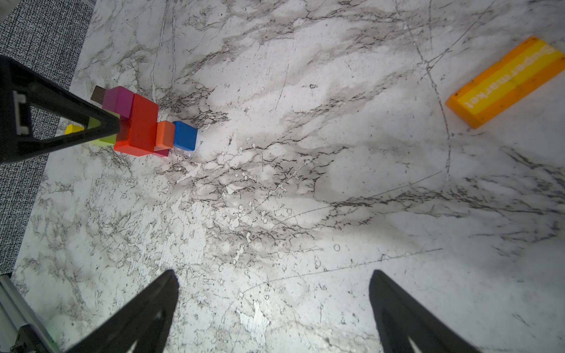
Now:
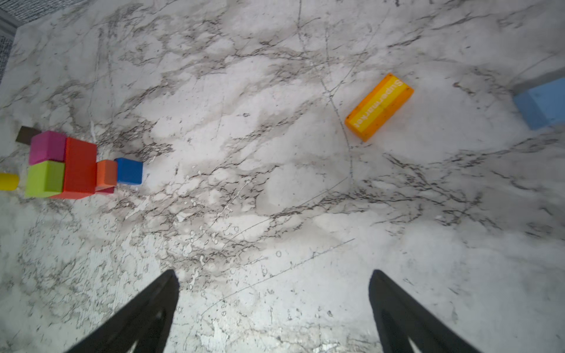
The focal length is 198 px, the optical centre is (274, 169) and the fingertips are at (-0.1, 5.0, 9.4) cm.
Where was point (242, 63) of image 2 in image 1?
[313, 27]
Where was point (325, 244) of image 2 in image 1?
[399, 247]
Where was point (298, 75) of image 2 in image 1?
[385, 41]
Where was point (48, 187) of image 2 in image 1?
[114, 140]
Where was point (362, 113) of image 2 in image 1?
[480, 90]
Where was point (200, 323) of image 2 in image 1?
[240, 300]
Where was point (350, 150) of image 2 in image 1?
[450, 138]
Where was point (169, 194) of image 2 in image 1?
[220, 163]
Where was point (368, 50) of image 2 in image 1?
[495, 8]
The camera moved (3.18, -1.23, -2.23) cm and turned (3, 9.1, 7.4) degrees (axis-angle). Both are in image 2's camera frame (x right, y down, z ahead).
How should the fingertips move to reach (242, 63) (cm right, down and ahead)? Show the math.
In image 1: (313, 27)
Lens distortion: small, but non-square pixels can throw off triangulation
Depth ~ 25.9 cm
Right of the camera ~ -4.2 cm
Down from the camera ~ -13.0 cm
Offset = (right, down, depth) - fingertips = (-4.2, -13.0, 25.9) - (-0.1, 5.0, 9.4) = (-4.1, -18.0, 16.5) cm
Between the fingers? no
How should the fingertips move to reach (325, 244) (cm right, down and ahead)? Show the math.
In image 1: (399, 247)
Lens distortion: small
Corrected for the turn = (399, 247) rotated by (-3, -9.1, -7.4) degrees = (369, 238)
Disparity in x = 369 - 325 = 44 px
Pixels from centre = 369 - 274 = 95 px
Depth = (focal length * move right - pixels from centre * move ahead) / disparity = (198 * 3.18 - 95 * (-2.23)) / 44 = (629.64 - (-211.85)) / 44 = 841.49 / 44 = 19.1 cm
Right of the camera ~ 5.0 cm
Down from the camera ~ 6.8 cm
Offset = (right, down, depth) - fingertips = (5.0, 6.8, 19.1) - (-0.1, 5.0, 9.4) = (5.1, 1.8, 9.7) cm
Between the fingers? no
